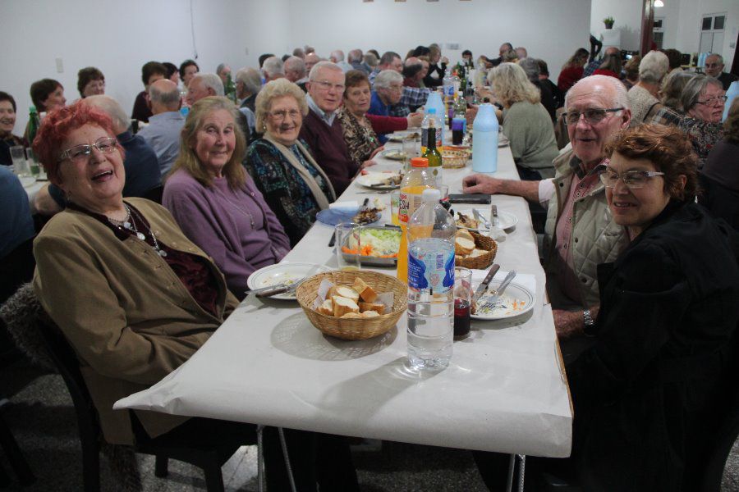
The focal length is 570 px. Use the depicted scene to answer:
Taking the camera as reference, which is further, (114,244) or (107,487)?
(107,487)

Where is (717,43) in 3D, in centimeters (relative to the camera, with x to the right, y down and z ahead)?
(720, -421, 1171)

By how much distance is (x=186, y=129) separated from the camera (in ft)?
6.89

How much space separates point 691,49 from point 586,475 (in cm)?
1450

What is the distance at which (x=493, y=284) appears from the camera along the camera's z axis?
1508mm

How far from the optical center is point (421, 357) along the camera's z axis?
116 centimetres

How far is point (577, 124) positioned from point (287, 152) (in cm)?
134

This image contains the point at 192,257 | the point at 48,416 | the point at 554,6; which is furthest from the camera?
the point at 554,6

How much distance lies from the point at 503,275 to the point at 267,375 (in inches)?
29.1

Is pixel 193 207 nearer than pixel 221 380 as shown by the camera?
No

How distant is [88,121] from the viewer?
62.6 inches

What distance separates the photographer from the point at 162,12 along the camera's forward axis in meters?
7.64

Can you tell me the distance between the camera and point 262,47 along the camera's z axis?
11.6 meters

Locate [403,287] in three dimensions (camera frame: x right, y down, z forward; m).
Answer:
(0.08, 0.10, 1.33)

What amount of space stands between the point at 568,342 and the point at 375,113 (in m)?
3.91

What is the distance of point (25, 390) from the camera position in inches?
96.9

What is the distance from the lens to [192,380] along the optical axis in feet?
3.74

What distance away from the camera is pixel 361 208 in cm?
216

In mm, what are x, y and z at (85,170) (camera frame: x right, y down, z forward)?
(-774, -205, 1543)

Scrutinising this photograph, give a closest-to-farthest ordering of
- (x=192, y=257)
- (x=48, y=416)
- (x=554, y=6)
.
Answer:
(x=192, y=257) → (x=48, y=416) → (x=554, y=6)

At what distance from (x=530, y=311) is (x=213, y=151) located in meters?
1.33

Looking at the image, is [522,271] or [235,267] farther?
[235,267]

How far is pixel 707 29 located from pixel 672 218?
13.5 meters
